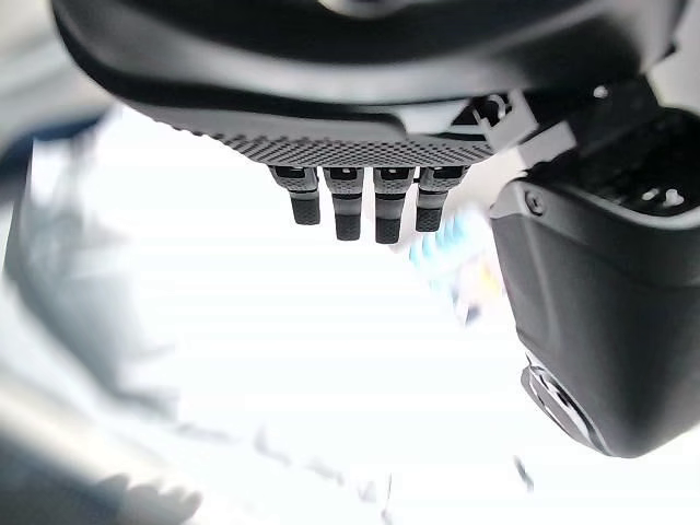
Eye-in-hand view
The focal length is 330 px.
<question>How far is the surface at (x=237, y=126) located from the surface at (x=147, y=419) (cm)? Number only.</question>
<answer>28.4</answer>
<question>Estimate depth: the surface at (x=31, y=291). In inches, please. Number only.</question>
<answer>7.9</answer>
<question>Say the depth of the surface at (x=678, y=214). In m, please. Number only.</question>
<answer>0.050</answer>
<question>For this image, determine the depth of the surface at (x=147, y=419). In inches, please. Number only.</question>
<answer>10.3</answer>
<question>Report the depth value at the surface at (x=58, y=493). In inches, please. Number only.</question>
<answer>9.6</answer>
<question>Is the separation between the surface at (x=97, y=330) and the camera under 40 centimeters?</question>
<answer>Yes</answer>
